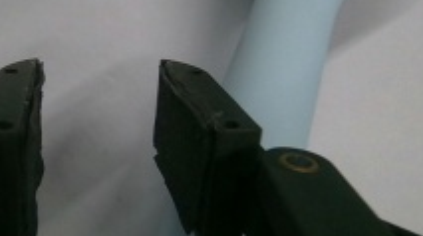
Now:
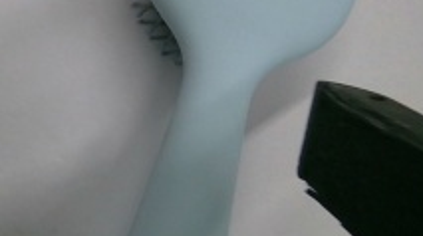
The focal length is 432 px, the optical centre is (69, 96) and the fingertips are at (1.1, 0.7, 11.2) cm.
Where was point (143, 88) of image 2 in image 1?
[207, 4]
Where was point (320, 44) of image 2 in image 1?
out of view
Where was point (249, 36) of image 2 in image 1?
out of view
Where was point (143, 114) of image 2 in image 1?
[208, 30]
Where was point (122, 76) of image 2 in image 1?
out of view
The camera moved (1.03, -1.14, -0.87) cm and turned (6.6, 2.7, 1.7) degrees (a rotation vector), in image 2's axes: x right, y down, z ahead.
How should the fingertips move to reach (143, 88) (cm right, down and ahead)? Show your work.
In image 1: (207, 4)
Lens distortion: small
Without the rotation = (207, 4) rotated by (-6.6, -2.7, -1.7) degrees = (181, 52)
Disparity in x = 181 − 143 = 38 px
Pixels from centre = 181 − 69 = 112 px
Depth = (focal length × move right − pixels from centre × move ahead) / disparity = (432 × 1.03 − 112 × (-0.87)) / 38 = (444.96 − (-97.44)) / 38 = 542.4 / 38 = 14.3 cm
Right of the camera = (x − centre x) × depth / focal length = (143 − 69) × 14.3 / 432 = 2.4 cm
Down from the camera = (y − centre y) × depth / focal length = (88 − 96) × 14.3 / 432 = -0.3 cm
From the fingertips = (right, down, depth) − fingertips = (2.4, -0.3, 14.3) − (1.1, 0.7, 11.2) = (1.3, -1.0, 3.1) cm
Between the fingers? no
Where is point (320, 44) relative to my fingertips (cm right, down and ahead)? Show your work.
In image 1: out of view, so can't triangulate
Depth by eye ≈ 13.0 cm
Right of the camera = (x − centre x) × depth / focal length = (320 − 69) × 13.0 / 432 = 7.6 cm
Down from the camera = (y − centre y) × depth / focal length = (44 − 96) × 13.0 / 432 = -1.6 cm
From the fingertips = (right, down, depth) − fingertips = (7.6, -1.6, 13.0) − (1.1, 0.7, 11.2) = (6.5, -2.3, 1.8) cm
Between the fingers? no
